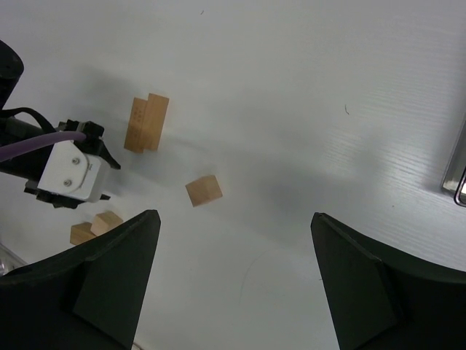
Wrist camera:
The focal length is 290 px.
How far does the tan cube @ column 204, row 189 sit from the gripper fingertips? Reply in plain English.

Around 20.0 centimeters to the tan cube @ column 204, row 189.

